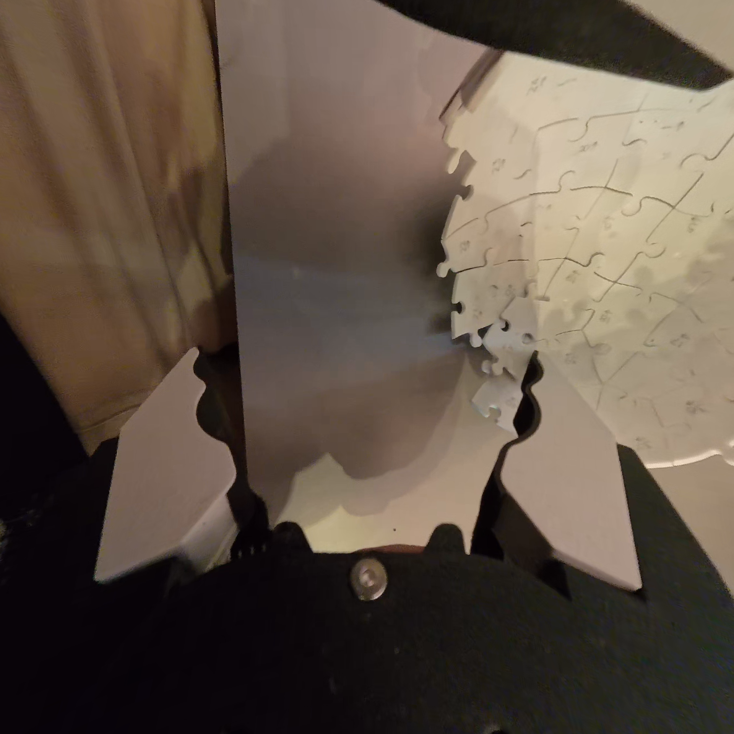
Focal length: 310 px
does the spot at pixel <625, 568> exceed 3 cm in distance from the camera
Yes.
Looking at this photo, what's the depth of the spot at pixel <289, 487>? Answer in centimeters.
15.6 cm.
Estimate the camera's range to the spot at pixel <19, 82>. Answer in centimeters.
11.3 cm.
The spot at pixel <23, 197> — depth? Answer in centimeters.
11.9 cm.
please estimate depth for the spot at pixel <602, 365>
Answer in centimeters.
12.9 cm.
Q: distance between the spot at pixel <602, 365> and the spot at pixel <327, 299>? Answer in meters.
0.120 m.
